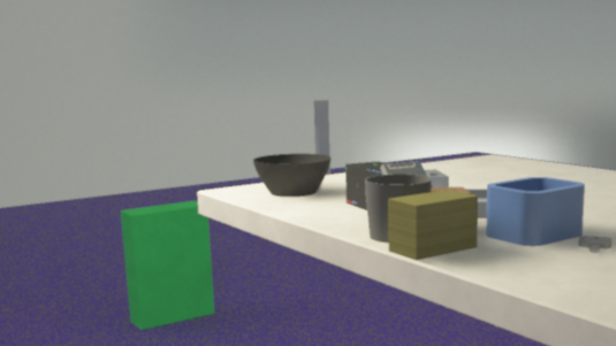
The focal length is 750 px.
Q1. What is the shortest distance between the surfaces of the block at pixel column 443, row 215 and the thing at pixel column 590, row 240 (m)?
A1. 0.087m

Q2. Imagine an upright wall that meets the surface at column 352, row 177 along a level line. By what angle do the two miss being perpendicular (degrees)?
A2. 90°

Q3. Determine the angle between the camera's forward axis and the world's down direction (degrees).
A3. 81°

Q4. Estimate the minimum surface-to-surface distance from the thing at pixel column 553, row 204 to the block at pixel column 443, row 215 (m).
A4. 0.033m

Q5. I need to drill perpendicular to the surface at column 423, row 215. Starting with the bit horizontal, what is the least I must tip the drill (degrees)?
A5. 0°

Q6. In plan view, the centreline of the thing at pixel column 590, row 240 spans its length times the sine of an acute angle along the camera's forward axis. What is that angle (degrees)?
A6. 66°

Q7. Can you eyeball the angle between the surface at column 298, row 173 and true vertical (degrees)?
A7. 20°

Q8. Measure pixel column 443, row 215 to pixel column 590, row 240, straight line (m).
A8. 0.134m

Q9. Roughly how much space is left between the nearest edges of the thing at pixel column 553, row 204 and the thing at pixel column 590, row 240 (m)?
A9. 0.009m

